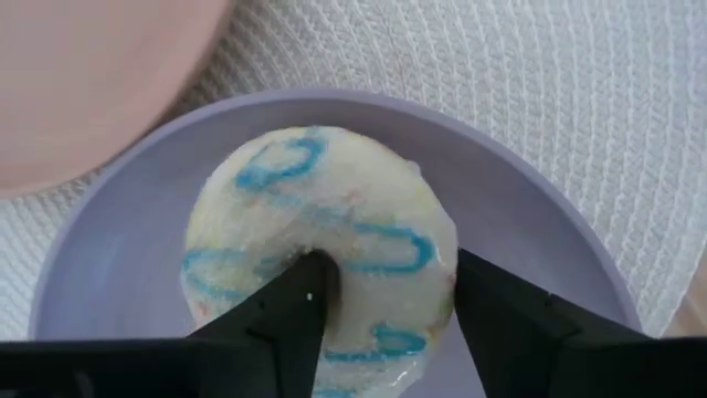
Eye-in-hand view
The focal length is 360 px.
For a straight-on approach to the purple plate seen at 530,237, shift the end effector 0.043m right and 0.007m up.
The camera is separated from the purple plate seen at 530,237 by 0.108m.
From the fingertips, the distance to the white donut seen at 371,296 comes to 0.019m.
